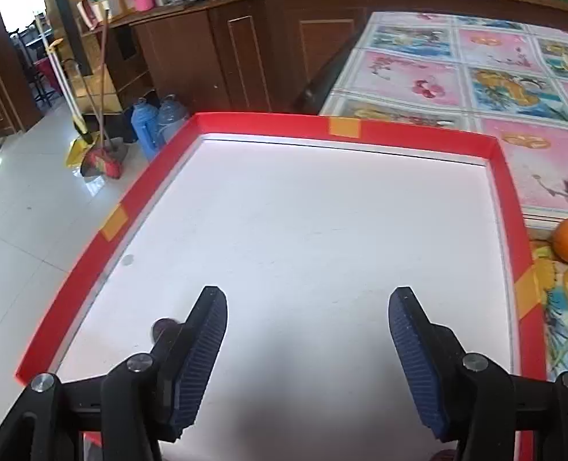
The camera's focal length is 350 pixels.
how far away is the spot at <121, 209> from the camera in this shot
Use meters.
I'd estimate 0.229 meters.

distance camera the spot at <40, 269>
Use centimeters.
137.1 centimeters, roughly.

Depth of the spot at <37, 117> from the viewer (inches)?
Roughly 111.1 inches.

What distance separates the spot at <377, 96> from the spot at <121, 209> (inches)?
Around 11.0 inches, point to point.

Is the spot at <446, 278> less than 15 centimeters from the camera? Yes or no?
No.

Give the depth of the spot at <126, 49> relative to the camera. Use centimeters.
171.3 centimeters, roughly.

